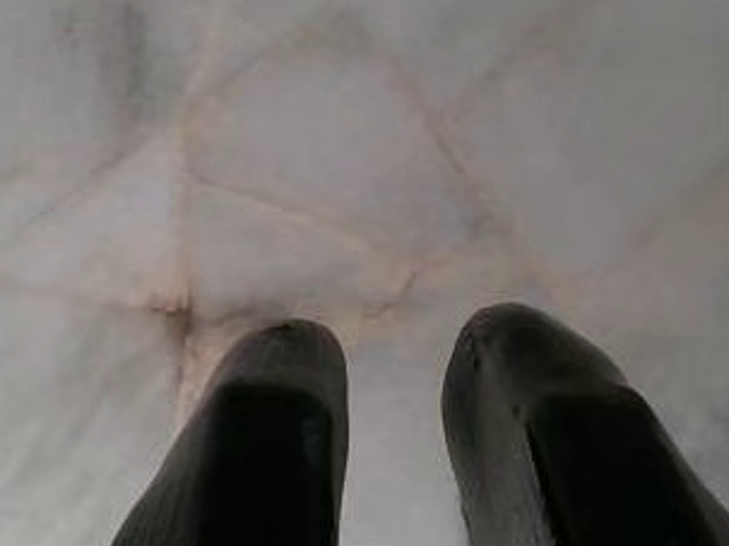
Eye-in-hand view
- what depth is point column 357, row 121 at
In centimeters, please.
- 69 cm.
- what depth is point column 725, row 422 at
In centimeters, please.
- 64 cm.
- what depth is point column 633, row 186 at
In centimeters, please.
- 66 cm.
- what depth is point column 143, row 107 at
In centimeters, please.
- 71 cm.
